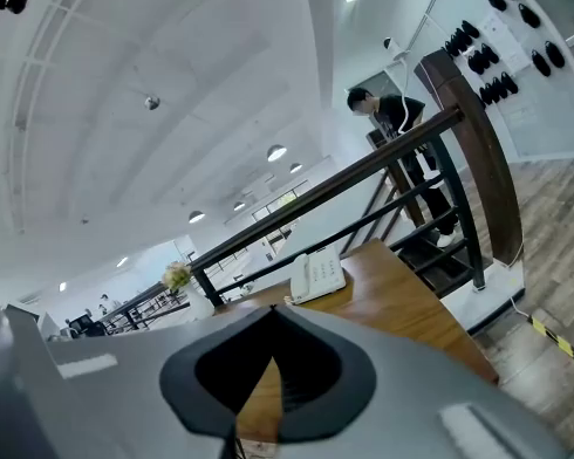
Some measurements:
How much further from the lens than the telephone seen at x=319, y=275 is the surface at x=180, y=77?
1.9 m

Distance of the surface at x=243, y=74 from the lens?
3.6 m

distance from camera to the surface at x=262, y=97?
4.7 m

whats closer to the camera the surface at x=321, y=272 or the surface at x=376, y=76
The surface at x=321, y=272

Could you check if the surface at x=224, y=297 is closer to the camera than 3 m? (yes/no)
Yes

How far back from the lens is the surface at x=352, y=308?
0.5 m

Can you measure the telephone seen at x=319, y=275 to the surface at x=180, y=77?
4.7 m

